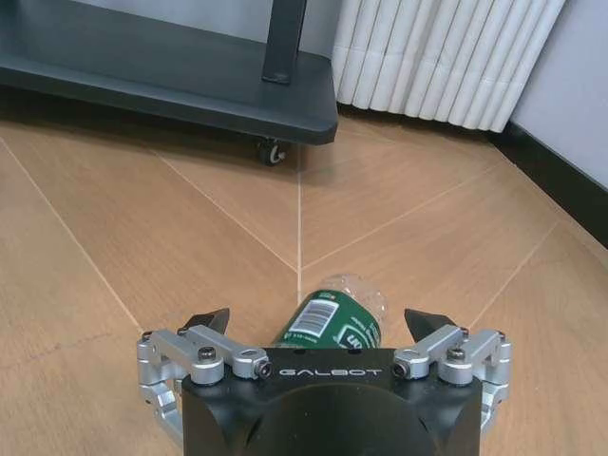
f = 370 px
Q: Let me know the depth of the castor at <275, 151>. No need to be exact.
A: Roughly 0.49 m from the viewpoint.
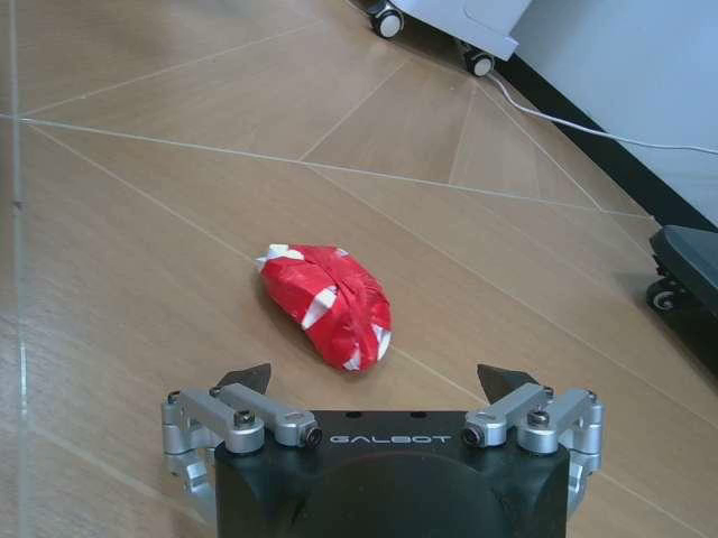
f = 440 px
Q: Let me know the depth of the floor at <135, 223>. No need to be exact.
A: Roughly 0.25 m from the viewpoint.
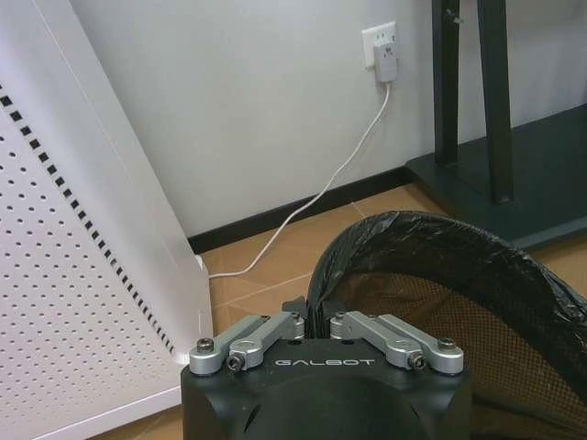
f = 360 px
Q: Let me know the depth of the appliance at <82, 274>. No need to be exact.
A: Roughly 0.42 m from the viewpoint.
